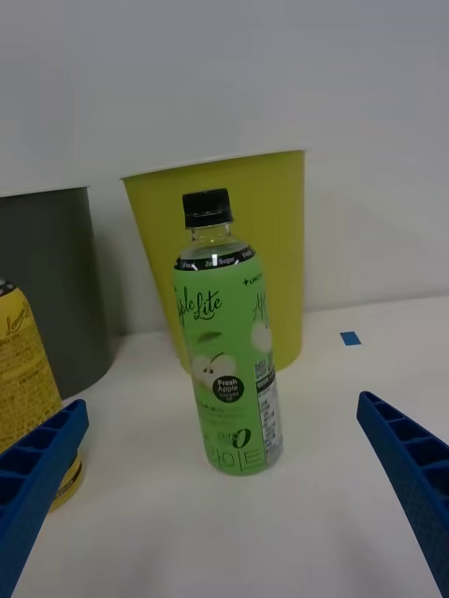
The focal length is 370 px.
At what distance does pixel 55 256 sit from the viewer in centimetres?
38.3

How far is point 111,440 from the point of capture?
341mm

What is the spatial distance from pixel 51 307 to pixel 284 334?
25.4cm

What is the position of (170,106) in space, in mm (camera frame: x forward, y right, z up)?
(474, -68, 251)

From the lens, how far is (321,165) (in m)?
0.497

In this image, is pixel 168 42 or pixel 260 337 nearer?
pixel 260 337

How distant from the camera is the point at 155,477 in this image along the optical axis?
0.947 feet

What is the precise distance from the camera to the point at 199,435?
0.329 meters

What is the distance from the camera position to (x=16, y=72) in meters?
0.461

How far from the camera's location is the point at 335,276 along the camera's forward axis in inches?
21.75

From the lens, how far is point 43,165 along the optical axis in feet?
1.647

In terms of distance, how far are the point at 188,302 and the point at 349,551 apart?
0.577 feet

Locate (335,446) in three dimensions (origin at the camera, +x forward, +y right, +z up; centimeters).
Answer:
(29.2, 9.0, -11.7)

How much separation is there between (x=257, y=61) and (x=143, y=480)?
48.3cm

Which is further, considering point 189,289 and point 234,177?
point 234,177

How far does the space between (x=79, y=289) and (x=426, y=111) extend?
1.601 feet

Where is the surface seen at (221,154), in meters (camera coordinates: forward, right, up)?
(0.495, -0.003, 0.196)

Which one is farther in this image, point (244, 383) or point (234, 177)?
point (234, 177)

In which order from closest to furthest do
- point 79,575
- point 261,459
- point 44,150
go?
point 79,575
point 261,459
point 44,150

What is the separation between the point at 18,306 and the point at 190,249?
12.0 centimetres

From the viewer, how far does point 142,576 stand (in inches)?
8.48

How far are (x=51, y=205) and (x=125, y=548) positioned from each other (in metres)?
0.310

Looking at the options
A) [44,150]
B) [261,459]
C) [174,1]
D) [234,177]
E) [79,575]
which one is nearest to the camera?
[79,575]
